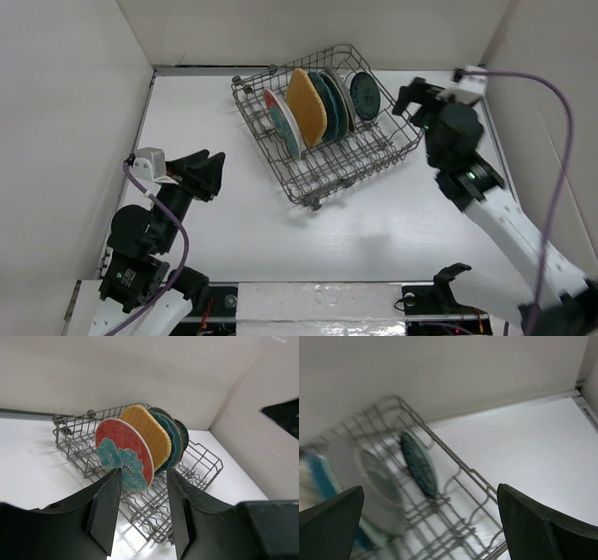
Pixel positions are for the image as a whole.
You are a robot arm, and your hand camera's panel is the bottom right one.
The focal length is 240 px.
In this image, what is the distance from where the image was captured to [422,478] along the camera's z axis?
1.557 ft

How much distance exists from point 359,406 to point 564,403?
1.704 ft

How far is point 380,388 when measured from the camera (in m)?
0.557

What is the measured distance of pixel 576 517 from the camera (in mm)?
432

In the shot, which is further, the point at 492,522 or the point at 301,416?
the point at 301,416

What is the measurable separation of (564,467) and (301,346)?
0.590 m

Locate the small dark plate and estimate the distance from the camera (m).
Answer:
(420, 465), 0.466 m

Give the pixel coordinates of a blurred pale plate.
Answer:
(373,487)

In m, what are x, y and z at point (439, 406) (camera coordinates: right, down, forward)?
(-0.024, -0.110, 0.622)

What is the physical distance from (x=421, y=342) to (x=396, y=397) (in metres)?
0.146

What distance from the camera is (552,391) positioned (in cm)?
64.5

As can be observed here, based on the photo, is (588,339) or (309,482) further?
(588,339)

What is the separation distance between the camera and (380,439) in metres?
0.622

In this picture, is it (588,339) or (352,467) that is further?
(588,339)

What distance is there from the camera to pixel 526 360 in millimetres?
566

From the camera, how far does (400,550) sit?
43.9cm

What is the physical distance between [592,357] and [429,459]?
465mm

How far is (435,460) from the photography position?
561mm

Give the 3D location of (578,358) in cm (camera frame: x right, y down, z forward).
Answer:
(31.1, -21.5, 58.3)
